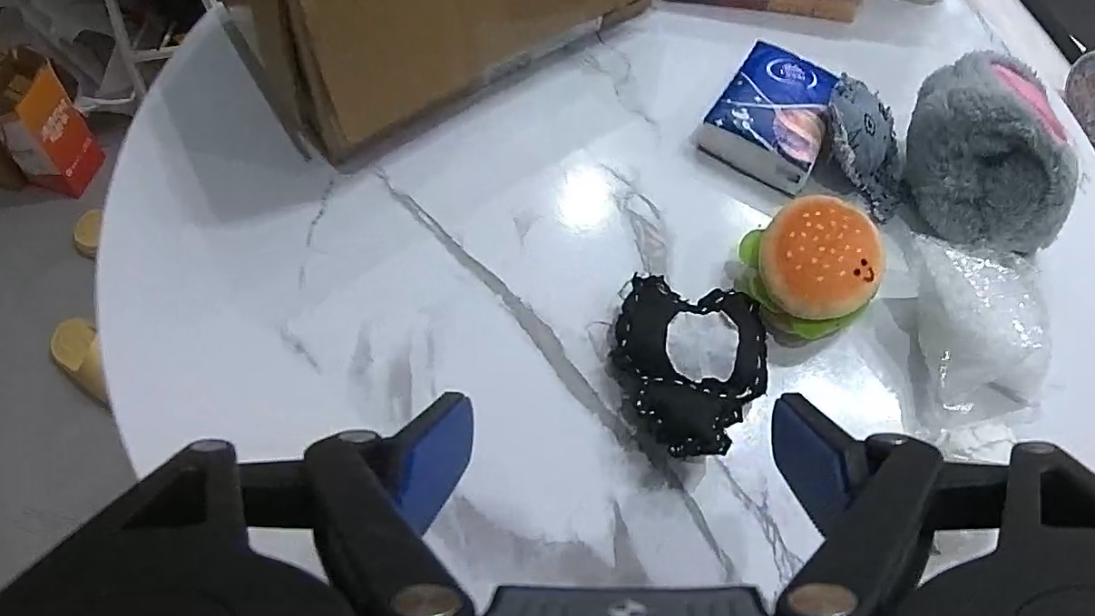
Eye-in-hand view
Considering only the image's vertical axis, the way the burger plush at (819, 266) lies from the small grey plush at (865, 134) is down.
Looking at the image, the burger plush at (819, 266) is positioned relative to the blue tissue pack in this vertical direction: down.
